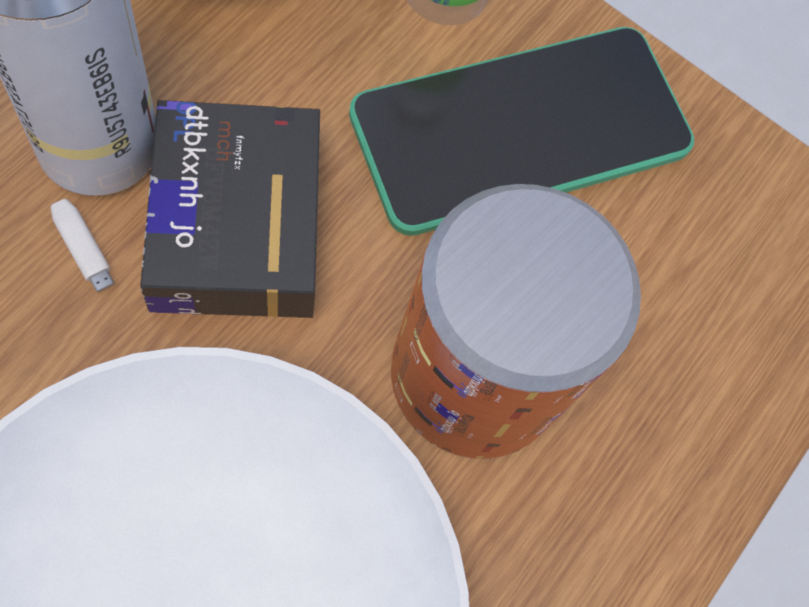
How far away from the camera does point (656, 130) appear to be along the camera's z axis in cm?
48.2

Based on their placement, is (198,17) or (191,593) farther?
(198,17)

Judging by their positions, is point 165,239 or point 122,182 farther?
point 122,182

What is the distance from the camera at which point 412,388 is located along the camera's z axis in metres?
0.392

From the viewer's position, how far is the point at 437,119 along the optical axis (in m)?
0.471

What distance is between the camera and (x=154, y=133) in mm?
428

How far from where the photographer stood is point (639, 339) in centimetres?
45.3

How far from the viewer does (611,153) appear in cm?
47.5

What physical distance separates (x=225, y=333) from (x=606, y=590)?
0.618 feet

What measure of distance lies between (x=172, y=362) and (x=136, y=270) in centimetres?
7.4

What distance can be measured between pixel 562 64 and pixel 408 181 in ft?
0.328

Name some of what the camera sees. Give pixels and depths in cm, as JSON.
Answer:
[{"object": "box", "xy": [232, 210], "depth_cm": 41.9}, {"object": "plug", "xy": [81, 245], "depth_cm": 43.2}]

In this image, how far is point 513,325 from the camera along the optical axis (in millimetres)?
329

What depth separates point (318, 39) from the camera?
1.603ft

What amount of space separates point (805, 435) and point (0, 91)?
388 millimetres

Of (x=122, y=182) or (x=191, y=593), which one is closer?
(x=191, y=593)

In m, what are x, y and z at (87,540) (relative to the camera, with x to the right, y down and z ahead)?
(-0.121, 0.090, 0.391)

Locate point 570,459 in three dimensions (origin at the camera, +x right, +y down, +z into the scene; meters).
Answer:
(0.069, 0.065, 0.430)
